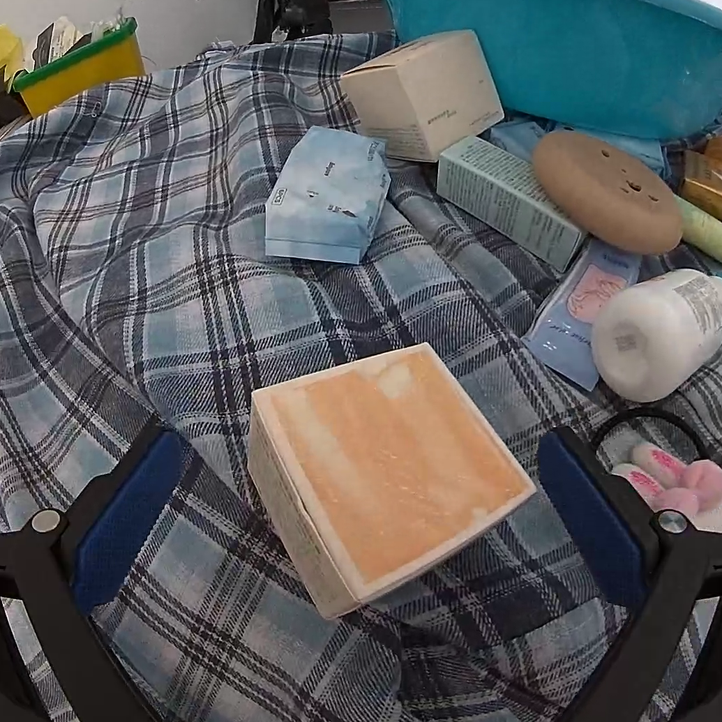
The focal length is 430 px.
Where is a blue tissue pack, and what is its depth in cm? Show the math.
Position in the image: (326, 204)
Opposite edges: (274, 186), (381, 210)
Apparent span = sqrt((381 - 274)**2 + (210 - 186)**2) = 110 px
Physical span ~ 4.7 cm
Distance from the camera = focal length * physical span / apparent span = 430 * 4.7 / 110 = 18.4 cm
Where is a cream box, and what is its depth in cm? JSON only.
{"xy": [420, 96], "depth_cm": 18.9}
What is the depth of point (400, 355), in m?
0.108
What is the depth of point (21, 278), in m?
0.190
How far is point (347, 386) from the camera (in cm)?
9.6
